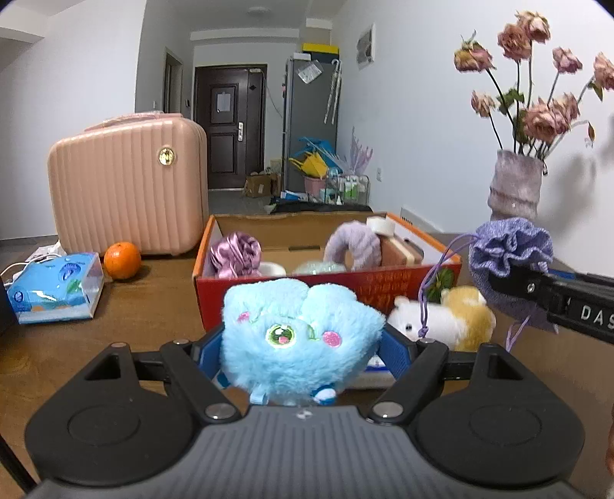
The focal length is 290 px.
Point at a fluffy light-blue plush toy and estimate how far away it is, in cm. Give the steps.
Pixel: (299, 330)
Edges: (221, 339), (377, 346)
Size in pixels = √((377 − 221)² + (346 − 339)²) = 156 px
Real size ≈ 7.2 cm
Distance from the camera = focal length × real size ÷ size in pixels = 290 × 7.2 ÷ 156 = 13.4 cm
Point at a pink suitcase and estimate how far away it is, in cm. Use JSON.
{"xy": [131, 188], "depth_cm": 39.7}
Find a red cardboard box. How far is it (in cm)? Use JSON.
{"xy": [212, 299], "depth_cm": 28.0}
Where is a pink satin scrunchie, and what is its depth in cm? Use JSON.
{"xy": [236, 253], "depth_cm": 32.9}
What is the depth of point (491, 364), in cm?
7.9
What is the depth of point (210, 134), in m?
4.253
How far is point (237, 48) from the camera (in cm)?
363.8
